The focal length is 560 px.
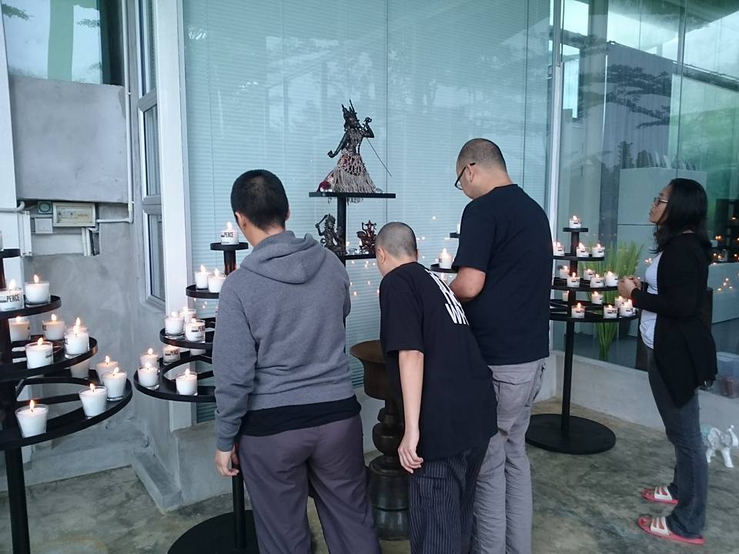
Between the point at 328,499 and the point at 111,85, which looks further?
the point at 111,85

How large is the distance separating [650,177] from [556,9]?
1.38 metres

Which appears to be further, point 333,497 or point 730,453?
point 730,453

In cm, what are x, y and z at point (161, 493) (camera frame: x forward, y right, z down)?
(264, -98, 102)

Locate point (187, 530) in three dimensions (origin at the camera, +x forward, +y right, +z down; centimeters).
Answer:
(245, -80, 111)

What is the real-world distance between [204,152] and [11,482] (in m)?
1.58

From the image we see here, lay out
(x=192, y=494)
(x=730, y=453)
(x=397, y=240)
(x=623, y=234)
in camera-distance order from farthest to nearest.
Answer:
(x=623, y=234) > (x=730, y=453) > (x=192, y=494) > (x=397, y=240)

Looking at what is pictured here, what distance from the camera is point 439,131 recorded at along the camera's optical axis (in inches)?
138

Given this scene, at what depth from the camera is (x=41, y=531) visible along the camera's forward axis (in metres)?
2.46

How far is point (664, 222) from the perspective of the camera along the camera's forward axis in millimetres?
2352

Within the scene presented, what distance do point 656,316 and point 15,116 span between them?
3.19 meters

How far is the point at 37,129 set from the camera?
9.41 feet

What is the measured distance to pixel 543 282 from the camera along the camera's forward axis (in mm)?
1965

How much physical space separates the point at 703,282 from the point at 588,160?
2.05 meters

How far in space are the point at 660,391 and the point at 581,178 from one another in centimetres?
217

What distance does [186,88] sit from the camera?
2600 mm

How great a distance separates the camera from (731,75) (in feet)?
11.4

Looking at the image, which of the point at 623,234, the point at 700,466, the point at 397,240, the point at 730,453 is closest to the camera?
the point at 397,240

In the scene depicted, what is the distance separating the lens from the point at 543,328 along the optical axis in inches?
78.0

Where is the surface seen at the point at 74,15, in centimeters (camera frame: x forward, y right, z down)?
(304, -161, -143)

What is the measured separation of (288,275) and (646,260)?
3.15 metres

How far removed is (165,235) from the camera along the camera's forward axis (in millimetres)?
2568
